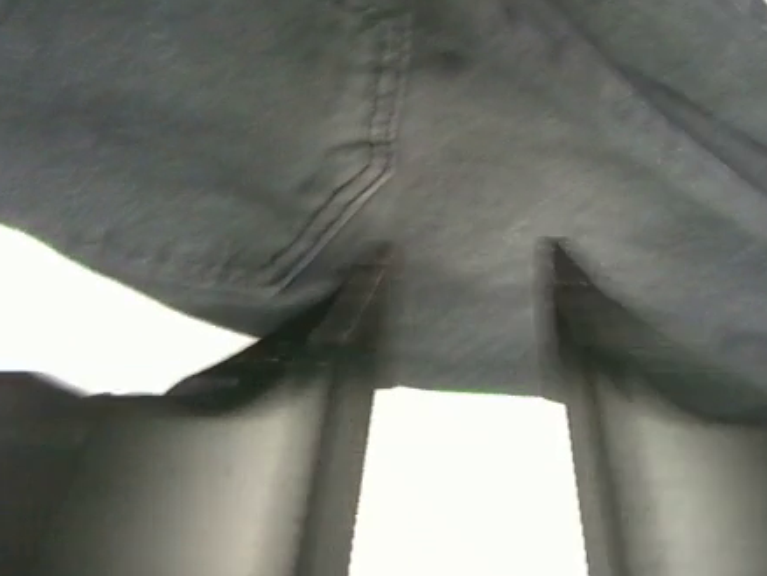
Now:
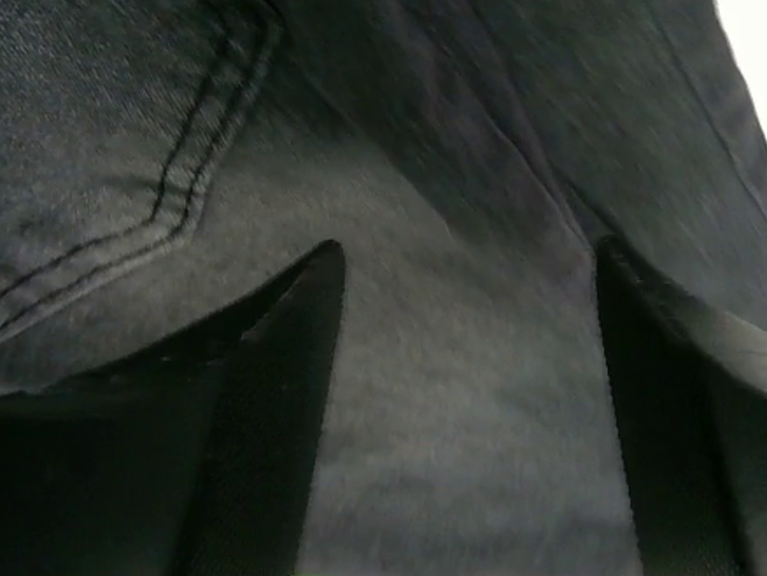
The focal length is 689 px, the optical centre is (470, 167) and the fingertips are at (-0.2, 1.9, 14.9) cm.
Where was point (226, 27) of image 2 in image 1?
[382, 26]
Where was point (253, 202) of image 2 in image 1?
[424, 136]
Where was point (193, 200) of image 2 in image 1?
[391, 145]
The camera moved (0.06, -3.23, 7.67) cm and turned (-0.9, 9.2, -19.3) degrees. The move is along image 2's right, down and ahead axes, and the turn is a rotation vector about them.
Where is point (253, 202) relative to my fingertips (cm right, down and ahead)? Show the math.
Same point in image 1: (424, 136)
Lens distortion: small
Corrected for the turn = (424, 136) rotated by (0.9, -9.2, 19.3) degrees = (328, 92)
Shift in y = 92 - 202 = -110 px
Pixels from centre = 92 - 167 = -75 px
Depth = (focal length * move down - pixels from centre * move ahead) / shift = (689 * (-3.23) - (-75) * 7.67) / (-110) = (-2225.47 - (-575.25)) / (-110) = -1650.22 / (-110) = 15.0 cm
Right of the camera = (x - centre x) * depth / focal length = (253 - 470) * 15.0 / 689 = -4.7 cm
Down from the camera = (y - centre y) * depth / focal length = (202 - 167) * 15.0 / 689 = 0.8 cm
From the fingertips = (right, down, depth) - fingertips = (-4.7, 0.8, 15.0) - (-0.2, 1.9, 14.9) = (-4.5, -1.1, 0.1) cm
Between the fingers? maybe
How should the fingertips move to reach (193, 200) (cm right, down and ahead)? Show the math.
Same point in image 1: (391, 145)
Lens distortion: small
Corrected for the turn = (391, 145) rotated by (0.9, -9.2, 19.3) degrees = (292, 89)
Shift in y = 89 - 200 = -111 px
Pixels from centre = 89 - 167 = -78 px
Depth = (focal length * move down - pixels from centre * move ahead) / shift = (689 * (-3.23) - (-78) * 7.67) / (-111) = (-2225.47 - (-598.26)) / (-111) = -1627.21 / (-111) = 14.7 cm
Right of the camera = (x - centre x) * depth / focal length = (193 - 470) * 14.7 / 689 = -5.9 cm
Down from the camera = (y - centre y) * depth / focal length = (200 - 167) * 14.7 / 689 = 0.7 cm
From the fingertips = (right, down, depth) - fingertips = (-5.9, 0.7, 14.7) - (-0.2, 1.9, 14.9) = (-5.7, -1.2, -0.2) cm
Between the fingers? no
